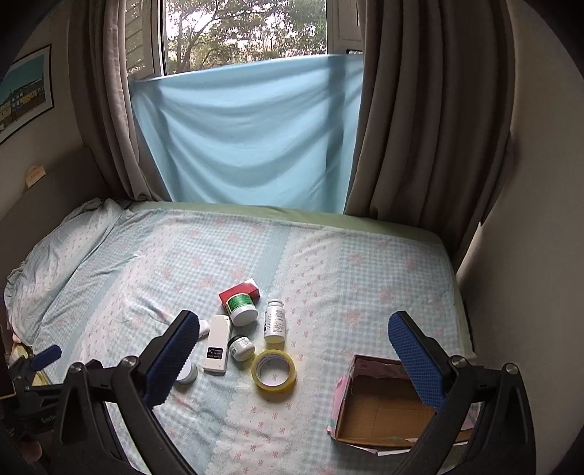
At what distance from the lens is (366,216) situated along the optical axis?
2.922 ft

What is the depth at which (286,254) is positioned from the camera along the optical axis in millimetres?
722

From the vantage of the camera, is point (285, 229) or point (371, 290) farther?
point (285, 229)

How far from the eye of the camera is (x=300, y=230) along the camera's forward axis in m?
0.79

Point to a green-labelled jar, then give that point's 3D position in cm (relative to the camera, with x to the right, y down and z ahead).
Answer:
(241, 309), at (-12.4, 14.2, 51.7)

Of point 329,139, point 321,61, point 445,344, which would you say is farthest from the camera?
point 329,139

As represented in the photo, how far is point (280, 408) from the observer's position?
396mm

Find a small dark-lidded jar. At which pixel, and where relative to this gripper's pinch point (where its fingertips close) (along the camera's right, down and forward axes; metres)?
(241, 347), offset (-0.116, 0.181, 0.330)

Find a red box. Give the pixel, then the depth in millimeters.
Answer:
(240, 289), 587 millimeters

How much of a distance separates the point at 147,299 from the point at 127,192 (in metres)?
0.80

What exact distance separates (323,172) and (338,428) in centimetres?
97.2

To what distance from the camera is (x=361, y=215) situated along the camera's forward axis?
893 mm

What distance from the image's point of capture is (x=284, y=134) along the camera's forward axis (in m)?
0.90

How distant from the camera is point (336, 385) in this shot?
0.43 meters

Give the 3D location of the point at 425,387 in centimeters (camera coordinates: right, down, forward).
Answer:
(5.6, 5.8, 6.9)

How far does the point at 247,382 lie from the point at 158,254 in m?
0.58

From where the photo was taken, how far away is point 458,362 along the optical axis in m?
0.06

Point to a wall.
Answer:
(529, 292)

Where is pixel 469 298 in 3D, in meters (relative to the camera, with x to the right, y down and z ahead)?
(0.729, 0.199, 0.701)

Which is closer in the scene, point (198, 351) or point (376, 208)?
point (198, 351)

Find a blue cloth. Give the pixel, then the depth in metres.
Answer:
[248,135], 0.938 metres

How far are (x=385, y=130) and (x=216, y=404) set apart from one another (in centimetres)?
90.9

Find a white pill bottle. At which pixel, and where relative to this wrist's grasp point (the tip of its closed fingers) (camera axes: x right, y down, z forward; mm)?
[275,320], offset (-44, 131, 385)
